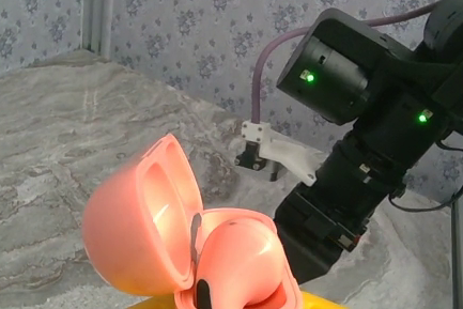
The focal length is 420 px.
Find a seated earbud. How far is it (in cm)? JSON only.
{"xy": [241, 265], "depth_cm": 6.9}
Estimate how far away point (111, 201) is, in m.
0.063
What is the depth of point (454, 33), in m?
0.255
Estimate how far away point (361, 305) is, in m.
0.439
